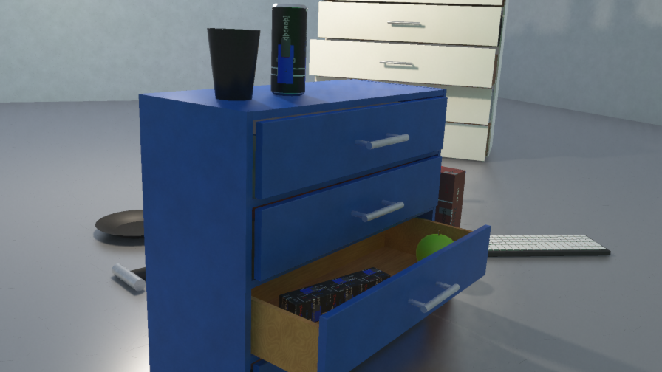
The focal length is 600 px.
| sensor-to-cup at [233, 62] distance (millimeters) | 802 |
| farther object (the keyboard at [544, 246] | the can at [288, 49]) | keyboard |
| point [126, 187] z-depth (millimeters) | 2058 |
| the can at [288, 49] to the cup at [233, 62] straight line (millimeters) | 111 |
| point [584, 173] behind point [143, 198] (depth) (millimeters) | 1683 |
| distance from camera to the box at [329, 293] (millimeters) | 921 |
| depth at point [401, 289] (millimeters) | 863 |
